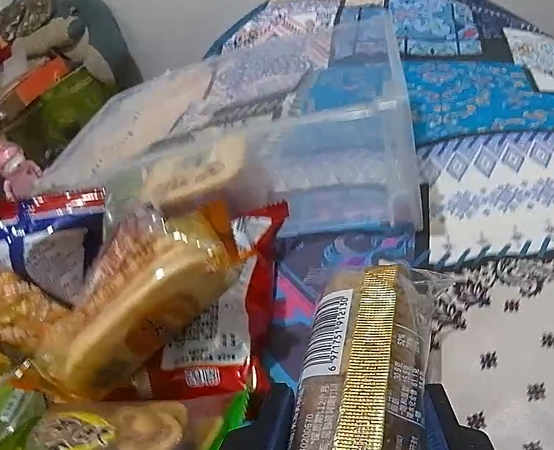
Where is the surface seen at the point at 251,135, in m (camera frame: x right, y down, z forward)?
(-0.012, -0.042, 0.187)

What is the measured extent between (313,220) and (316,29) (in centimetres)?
41.7

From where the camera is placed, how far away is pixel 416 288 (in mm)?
126

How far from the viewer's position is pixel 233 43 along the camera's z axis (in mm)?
571

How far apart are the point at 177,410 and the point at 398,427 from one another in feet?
0.236

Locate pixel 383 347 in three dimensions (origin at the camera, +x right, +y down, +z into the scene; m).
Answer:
(0.028, 0.033, 0.104)

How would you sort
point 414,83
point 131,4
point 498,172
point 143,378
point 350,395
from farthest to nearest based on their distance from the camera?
point 131,4 → point 414,83 → point 498,172 → point 143,378 → point 350,395

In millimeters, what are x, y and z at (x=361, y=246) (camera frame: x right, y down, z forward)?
(43, 11, 203)

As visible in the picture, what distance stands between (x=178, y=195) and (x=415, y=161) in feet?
0.410

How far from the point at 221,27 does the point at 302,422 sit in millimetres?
1649

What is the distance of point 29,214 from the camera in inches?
7.18

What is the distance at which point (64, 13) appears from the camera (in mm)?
1460

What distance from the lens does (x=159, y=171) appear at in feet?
0.698

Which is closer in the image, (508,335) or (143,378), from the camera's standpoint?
(508,335)

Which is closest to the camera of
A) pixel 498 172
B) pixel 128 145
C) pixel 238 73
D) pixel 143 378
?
pixel 143 378

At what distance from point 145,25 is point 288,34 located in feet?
4.316

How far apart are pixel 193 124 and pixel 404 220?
0.928ft

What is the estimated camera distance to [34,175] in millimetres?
1014

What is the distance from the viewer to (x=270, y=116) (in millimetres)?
360

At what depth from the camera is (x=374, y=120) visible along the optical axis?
17.1 centimetres

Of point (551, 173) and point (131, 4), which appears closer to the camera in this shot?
point (551, 173)

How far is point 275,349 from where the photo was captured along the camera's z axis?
0.167m

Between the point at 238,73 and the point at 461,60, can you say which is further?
the point at 238,73
